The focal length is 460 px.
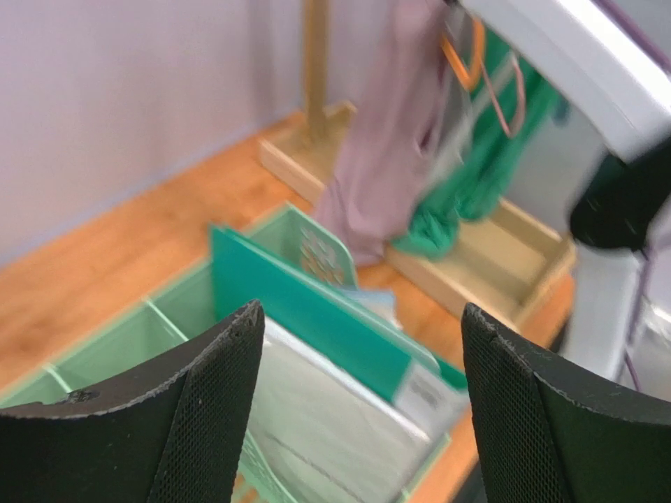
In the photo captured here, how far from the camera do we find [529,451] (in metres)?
0.086

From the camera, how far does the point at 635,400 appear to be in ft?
0.239

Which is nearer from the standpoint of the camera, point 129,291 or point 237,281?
point 237,281

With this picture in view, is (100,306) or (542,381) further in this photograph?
(100,306)

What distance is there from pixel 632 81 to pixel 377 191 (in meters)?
0.379

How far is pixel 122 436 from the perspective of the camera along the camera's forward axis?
0.212ft

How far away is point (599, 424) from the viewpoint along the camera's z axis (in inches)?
2.36

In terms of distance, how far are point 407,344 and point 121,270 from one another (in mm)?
565

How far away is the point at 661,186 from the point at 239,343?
1.087 feet

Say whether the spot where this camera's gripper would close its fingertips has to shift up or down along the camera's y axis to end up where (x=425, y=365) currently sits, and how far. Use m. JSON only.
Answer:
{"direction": "down", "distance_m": 0.059}

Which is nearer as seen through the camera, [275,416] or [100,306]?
[275,416]

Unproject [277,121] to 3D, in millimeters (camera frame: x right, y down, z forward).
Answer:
(-125, -287, 1011)

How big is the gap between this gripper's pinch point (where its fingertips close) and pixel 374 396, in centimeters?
22.5

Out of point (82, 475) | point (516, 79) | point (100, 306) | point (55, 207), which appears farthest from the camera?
point (55, 207)

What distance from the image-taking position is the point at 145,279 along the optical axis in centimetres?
72.1

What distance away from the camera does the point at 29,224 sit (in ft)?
2.371

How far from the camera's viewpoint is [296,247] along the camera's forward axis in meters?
0.489

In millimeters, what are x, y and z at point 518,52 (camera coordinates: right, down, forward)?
(139, -150, 334)

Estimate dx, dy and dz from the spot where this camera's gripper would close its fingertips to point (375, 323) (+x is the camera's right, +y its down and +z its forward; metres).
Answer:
(0.021, 0.031, 0.178)

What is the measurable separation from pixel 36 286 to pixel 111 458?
2.503 ft

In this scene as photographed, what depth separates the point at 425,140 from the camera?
21.98 inches

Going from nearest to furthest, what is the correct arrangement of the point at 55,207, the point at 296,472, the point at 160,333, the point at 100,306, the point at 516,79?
the point at 160,333, the point at 516,79, the point at 296,472, the point at 100,306, the point at 55,207

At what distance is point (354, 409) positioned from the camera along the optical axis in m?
0.362

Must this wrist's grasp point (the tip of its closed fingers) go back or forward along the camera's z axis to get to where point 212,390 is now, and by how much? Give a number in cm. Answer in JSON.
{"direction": "back", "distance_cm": 4.8}

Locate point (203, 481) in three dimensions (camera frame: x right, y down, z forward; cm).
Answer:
(-2.7, 4.8, 9.6)

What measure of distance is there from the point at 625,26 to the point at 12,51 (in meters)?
0.670

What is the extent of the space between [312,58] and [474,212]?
1.332 feet
